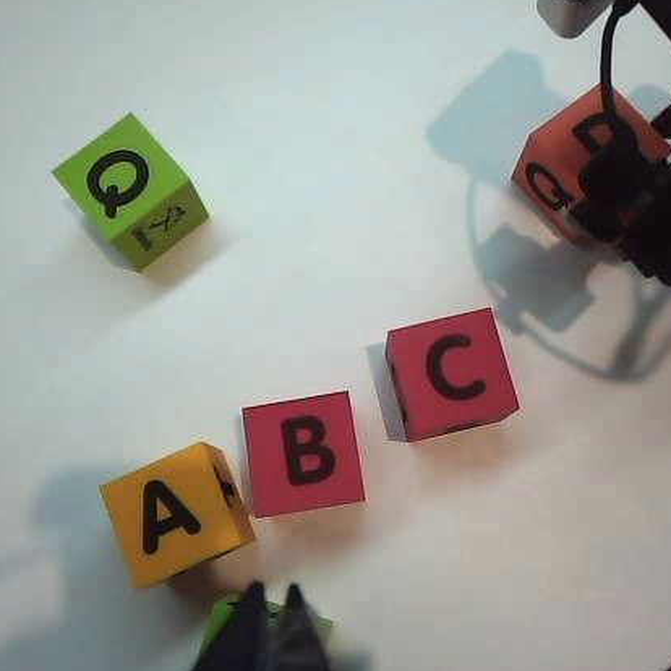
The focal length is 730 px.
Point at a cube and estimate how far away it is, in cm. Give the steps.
Pixel: (448, 363)
Opposite edges: (393, 388), (505, 360)
Size in pixels = sqrt((505 - 393)**2 + (388 - 360)**2) = 115 px
True size ~ 5.4 cm
Distance = focal length * true size / size in pixels = 730 * 5.4 / 115 = 34.3 cm
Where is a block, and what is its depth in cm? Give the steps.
Pixel: (177, 514)
Opposite edges: (152, 462), (197, 563)
Size in pixels = sqrt((197 - 152)**2 + (563 - 462)**2) = 111 px
True size ~ 4.9 cm
Distance = focal length * true size / size in pixels = 730 * 4.9 / 111 = 32.2 cm
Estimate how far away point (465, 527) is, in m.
0.374
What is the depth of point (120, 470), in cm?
38.7
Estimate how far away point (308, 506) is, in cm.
33.2
